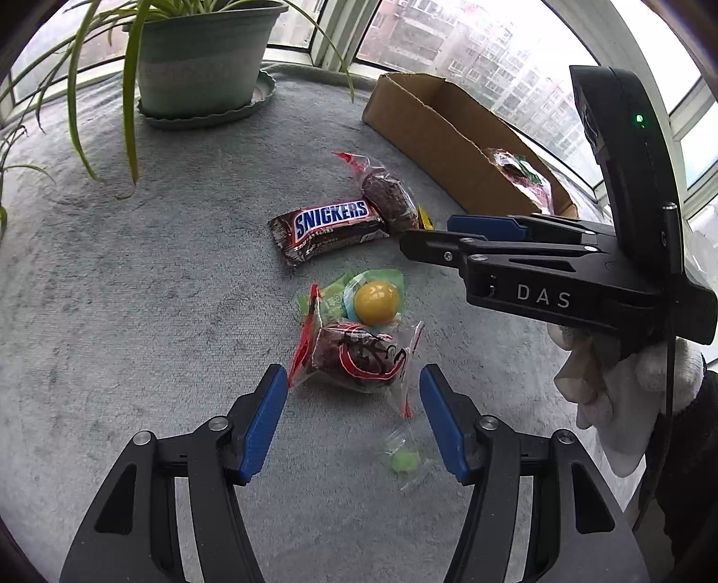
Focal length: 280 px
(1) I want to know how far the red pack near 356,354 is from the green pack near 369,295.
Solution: 4.4 centimetres
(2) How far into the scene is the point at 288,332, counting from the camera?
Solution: 15.0 centimetres
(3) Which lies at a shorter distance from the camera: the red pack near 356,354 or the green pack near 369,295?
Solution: The red pack
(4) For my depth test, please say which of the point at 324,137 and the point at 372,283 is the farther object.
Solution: The point at 324,137
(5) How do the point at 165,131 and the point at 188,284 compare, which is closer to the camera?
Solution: The point at 188,284
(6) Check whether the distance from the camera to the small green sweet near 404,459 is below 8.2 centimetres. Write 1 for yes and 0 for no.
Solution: 0
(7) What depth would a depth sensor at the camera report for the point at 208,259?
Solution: 15.0 centimetres
